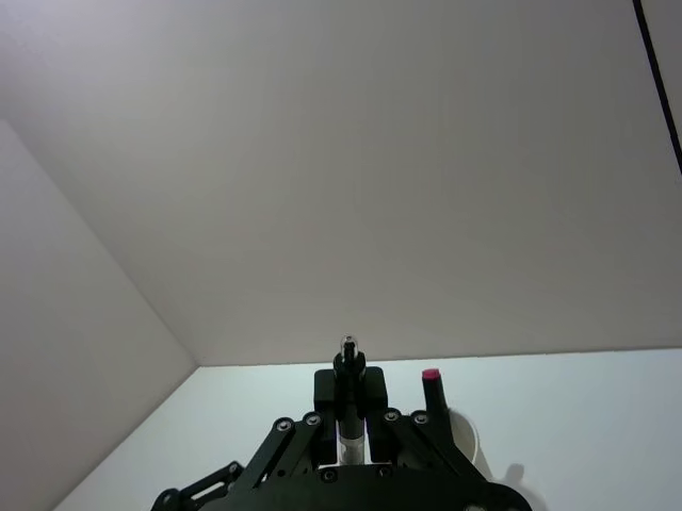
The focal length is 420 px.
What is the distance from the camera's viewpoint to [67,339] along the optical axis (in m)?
0.806

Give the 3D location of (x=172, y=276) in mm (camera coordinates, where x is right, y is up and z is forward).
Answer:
(-329, -40, 830)

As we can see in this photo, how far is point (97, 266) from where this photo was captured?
0.862m

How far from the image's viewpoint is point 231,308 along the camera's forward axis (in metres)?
0.783

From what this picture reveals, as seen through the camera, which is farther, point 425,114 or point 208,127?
point 208,127

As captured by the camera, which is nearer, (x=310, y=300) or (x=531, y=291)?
(x=531, y=291)

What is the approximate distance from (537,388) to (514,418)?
0.046m

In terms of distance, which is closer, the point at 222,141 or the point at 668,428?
the point at 668,428

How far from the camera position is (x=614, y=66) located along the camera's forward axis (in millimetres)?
311

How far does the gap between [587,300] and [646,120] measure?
186 mm

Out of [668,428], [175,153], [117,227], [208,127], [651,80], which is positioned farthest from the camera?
[117,227]

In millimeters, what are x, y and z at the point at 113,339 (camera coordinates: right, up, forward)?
(-465, -172, 862)

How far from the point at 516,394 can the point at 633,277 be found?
0.172 metres

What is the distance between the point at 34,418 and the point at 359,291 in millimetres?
649

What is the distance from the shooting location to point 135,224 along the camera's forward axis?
78.3cm

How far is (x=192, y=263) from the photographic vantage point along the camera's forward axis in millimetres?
765

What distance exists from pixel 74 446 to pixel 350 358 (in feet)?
2.836

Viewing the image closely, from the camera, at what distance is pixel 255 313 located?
2.474 ft

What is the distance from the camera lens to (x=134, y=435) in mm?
841

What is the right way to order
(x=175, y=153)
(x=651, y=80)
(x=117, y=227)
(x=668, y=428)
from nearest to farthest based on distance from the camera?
(x=651, y=80) < (x=668, y=428) < (x=175, y=153) < (x=117, y=227)

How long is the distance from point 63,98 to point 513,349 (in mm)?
777

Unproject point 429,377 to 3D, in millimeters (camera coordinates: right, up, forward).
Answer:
(73, -96, 332)

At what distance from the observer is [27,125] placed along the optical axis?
0.784 meters
